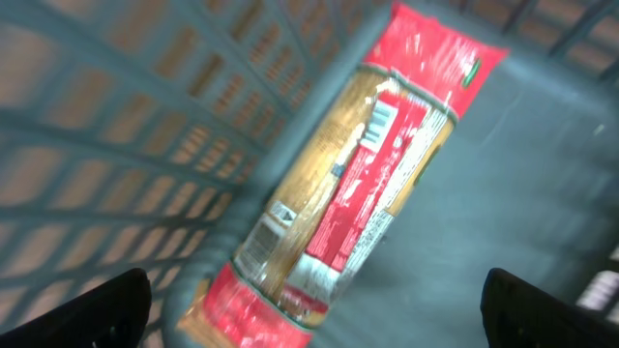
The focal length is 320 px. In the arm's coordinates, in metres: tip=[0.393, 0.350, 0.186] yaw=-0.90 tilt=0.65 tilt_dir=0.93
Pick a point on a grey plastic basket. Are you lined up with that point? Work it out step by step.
Grey plastic basket: at (168, 95)
Going straight down, the gripper lands at: (343, 255)
Gap right in the picture ≈ -0.075 m
Gap up in the picture ≈ 0.080 m
Picture right, in the arm's axes = (cos(yaw), sin(yaw)) = (cos(-0.90), sin(-0.90)) = (0.622, -0.783)
Picture up, in the arm's axes = (-sin(yaw), cos(yaw)) = (0.783, 0.622)
Move = gap right × picture right + gap up × picture up = -0.075 × (0.622, -0.783) + 0.080 × (0.783, 0.622) = (0.016, 0.108) m
Target = tip + move = (0.393, 0.350) + (0.016, 0.108) = (0.409, 0.458) m
Distance to move = √(0.016² + 0.108²) = 0.109 m
Lined up (within 0.02 m)? 0.109 ≥ 0.02, so no
